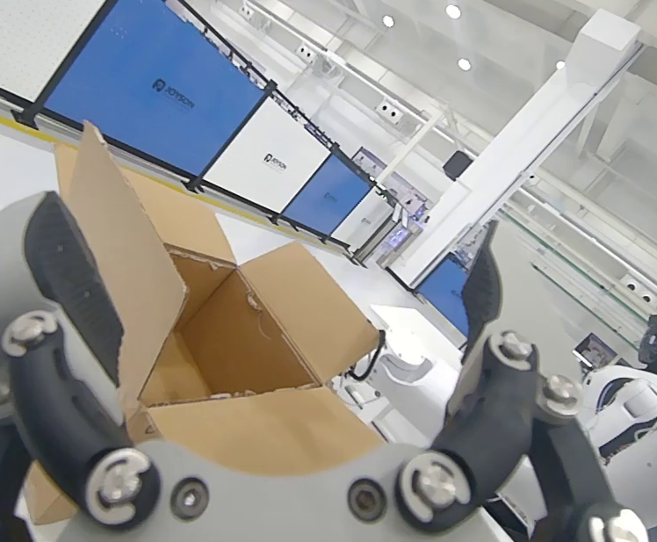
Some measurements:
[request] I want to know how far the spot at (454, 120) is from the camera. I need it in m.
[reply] 8.83 m
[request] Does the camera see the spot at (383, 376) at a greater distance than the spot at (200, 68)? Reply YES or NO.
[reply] NO
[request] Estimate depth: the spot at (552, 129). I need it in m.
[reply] 7.85 m
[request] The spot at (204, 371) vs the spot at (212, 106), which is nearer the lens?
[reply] The spot at (204, 371)
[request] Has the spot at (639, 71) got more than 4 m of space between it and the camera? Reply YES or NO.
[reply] YES
